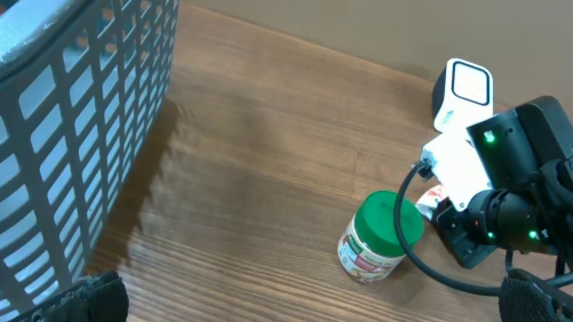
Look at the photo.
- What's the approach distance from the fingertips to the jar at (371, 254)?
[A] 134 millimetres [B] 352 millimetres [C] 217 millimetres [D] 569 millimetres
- C
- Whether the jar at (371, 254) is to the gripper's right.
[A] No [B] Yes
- B
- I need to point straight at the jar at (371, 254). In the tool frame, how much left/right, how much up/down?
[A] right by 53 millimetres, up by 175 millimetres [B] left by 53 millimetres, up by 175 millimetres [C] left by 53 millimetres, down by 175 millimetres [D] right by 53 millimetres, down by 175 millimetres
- D
